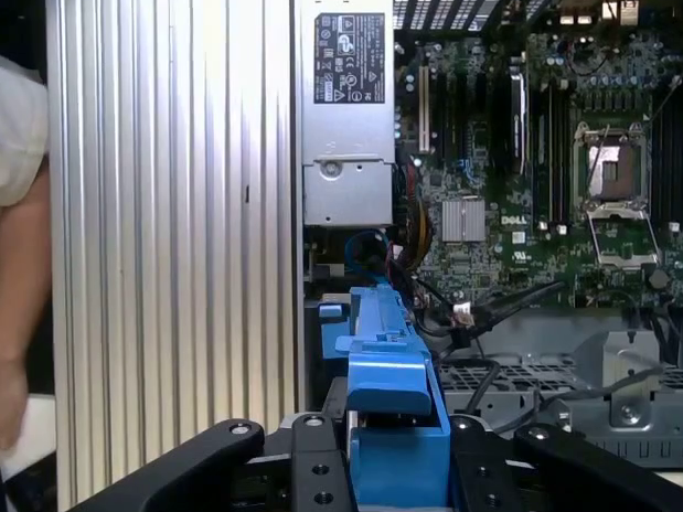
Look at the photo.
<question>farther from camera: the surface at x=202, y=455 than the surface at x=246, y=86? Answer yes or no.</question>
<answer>No.</answer>
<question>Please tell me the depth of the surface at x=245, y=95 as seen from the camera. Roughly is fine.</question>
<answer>477 mm.</answer>
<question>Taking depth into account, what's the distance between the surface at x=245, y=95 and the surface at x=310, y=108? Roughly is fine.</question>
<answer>Roughly 202 mm.</answer>
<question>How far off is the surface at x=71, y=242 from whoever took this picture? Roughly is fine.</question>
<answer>About 484 mm.</answer>
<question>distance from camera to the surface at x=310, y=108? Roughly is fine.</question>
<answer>That's 307 mm.</answer>
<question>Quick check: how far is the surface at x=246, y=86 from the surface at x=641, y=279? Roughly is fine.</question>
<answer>Close to 469 mm.</answer>
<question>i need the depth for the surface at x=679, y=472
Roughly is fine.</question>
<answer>The camera is 374 mm from the surface at x=679, y=472.</answer>
